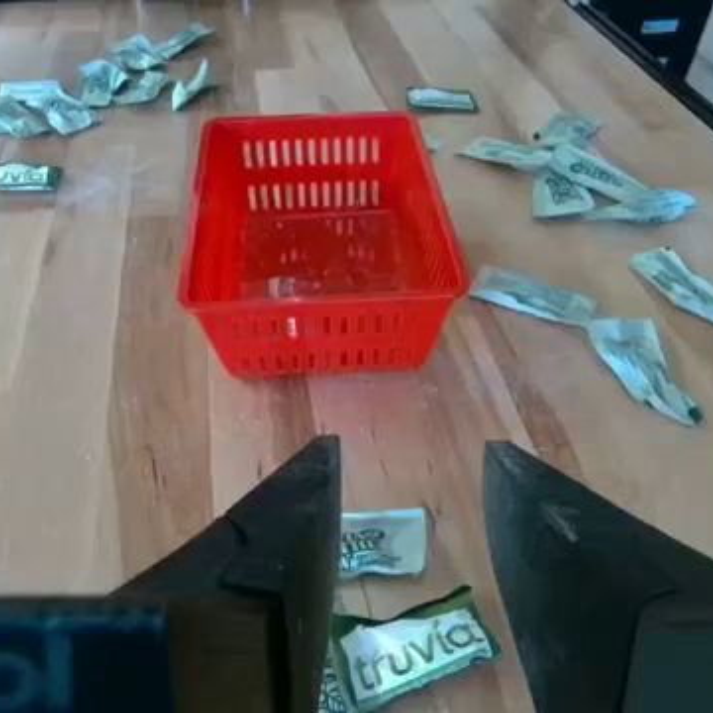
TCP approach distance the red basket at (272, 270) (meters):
0.243
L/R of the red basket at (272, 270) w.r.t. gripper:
left
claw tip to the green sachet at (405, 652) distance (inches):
4.7
